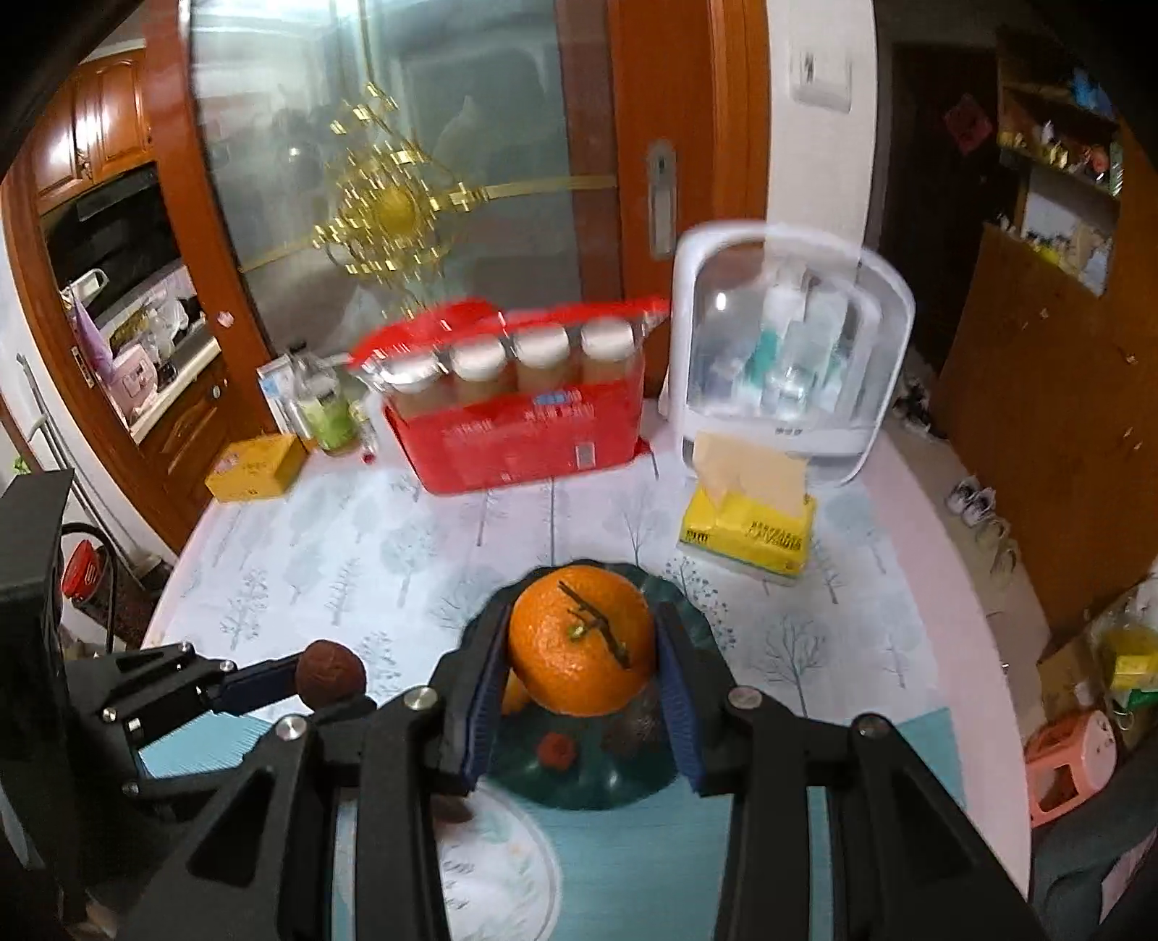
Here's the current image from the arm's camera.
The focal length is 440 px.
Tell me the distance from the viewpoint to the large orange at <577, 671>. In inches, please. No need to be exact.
Roughly 4 inches from the viewpoint.
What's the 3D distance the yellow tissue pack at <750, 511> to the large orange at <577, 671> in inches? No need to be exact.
Just about 14 inches.
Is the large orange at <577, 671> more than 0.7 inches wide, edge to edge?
yes
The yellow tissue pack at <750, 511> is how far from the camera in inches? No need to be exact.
Depth: 16 inches.
